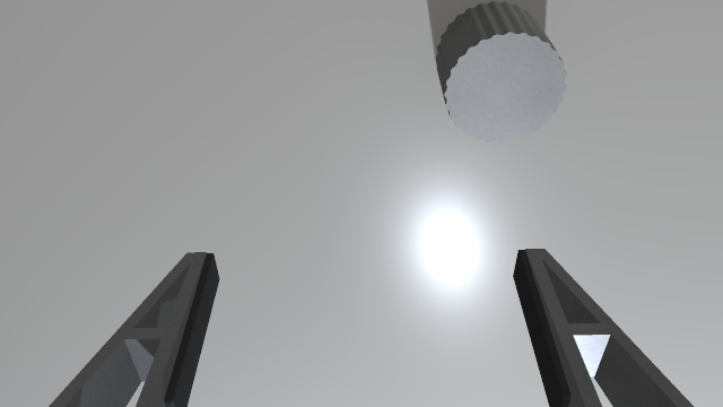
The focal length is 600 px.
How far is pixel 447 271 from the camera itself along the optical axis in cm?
26.9

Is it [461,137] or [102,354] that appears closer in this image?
[102,354]

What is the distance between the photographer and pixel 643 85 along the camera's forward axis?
21.5 cm

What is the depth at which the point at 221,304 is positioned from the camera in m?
0.28

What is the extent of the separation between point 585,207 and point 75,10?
20.5cm

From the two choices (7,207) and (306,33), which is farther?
(7,207)

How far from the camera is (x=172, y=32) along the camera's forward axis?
203mm

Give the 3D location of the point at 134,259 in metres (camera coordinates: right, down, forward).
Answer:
(-0.100, 0.025, 0.265)

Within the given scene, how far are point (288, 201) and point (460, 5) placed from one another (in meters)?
0.10

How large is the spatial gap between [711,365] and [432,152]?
20.1 cm

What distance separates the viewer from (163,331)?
0.355ft

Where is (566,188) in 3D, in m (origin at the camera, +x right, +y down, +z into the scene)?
(0.083, -0.006, 0.242)

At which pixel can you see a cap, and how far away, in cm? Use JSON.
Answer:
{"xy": [499, 72], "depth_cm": 18.2}

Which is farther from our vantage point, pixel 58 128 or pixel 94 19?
pixel 58 128

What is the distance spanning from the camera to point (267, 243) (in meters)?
0.26

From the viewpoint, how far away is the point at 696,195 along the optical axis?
244 mm

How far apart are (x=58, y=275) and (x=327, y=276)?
0.400ft

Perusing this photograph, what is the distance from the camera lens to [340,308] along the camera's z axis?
11.14 inches
